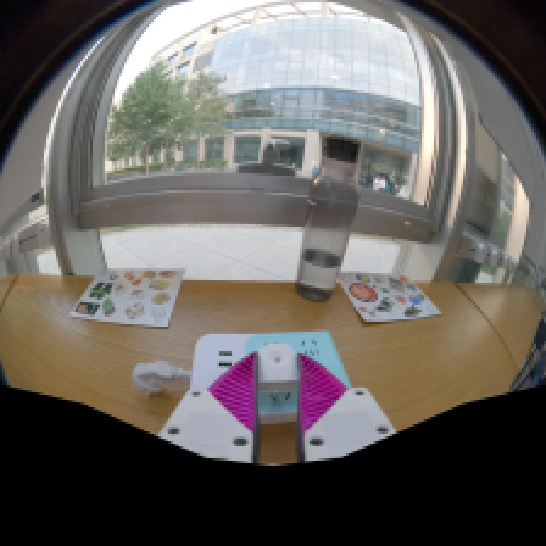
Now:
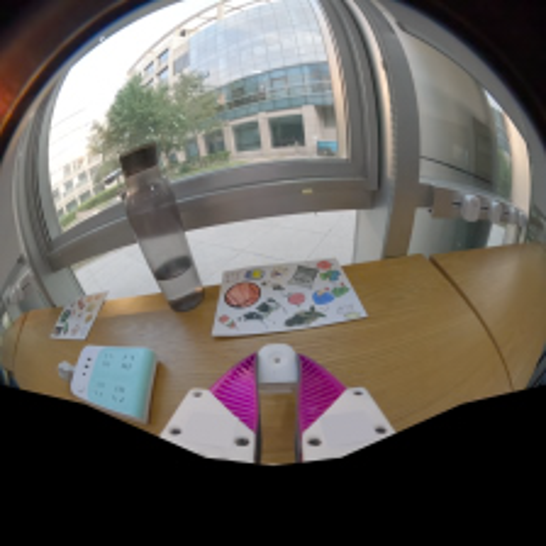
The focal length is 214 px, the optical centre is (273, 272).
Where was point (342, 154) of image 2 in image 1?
[419, 199]
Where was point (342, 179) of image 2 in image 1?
[422, 219]
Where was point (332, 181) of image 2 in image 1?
[418, 220]
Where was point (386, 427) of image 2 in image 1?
on the gripper
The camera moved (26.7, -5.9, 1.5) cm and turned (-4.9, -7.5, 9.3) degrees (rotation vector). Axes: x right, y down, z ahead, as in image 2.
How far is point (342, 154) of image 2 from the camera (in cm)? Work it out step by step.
Same point in image 1: (419, 199)
Lens distortion: too large to triangulate
Estimated depth: about 34.7 cm
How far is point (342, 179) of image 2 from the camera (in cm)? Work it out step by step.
Same point in image 1: (422, 219)
Lens distortion: too large to triangulate
Estimated depth: about 33.9 cm
